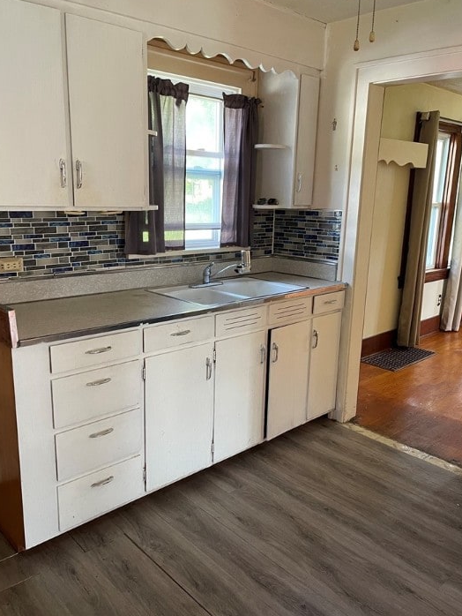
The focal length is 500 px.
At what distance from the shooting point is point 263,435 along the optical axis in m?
2.89

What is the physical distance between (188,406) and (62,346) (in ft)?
2.45

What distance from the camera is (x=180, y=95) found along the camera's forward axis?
2.84m

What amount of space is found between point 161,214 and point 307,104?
1141mm

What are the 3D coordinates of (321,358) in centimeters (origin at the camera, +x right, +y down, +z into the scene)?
(56, 32, 314)

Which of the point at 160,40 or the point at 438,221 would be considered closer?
the point at 160,40

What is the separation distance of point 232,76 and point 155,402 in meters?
2.09

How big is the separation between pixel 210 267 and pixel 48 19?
4.94 ft

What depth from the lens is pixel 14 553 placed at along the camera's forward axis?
206 centimetres

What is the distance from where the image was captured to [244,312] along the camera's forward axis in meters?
2.62

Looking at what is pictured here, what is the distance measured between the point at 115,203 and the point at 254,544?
165 cm

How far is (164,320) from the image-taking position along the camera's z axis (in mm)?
2258

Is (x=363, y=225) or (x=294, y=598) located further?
(x=363, y=225)

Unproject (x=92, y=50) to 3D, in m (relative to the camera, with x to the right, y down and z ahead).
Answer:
(-0.59, -1.09, 2.15)

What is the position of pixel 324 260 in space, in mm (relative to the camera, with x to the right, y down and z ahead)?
(611, -307, 3276)

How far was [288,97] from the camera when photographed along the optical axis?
3092mm

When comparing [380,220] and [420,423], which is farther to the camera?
[380,220]

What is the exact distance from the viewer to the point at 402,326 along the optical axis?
189 inches

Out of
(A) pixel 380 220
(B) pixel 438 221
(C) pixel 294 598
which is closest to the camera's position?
(C) pixel 294 598

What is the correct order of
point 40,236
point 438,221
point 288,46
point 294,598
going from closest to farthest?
point 294,598, point 40,236, point 288,46, point 438,221

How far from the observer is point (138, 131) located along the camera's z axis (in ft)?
7.74

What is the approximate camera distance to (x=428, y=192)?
179 inches

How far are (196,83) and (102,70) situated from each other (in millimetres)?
944
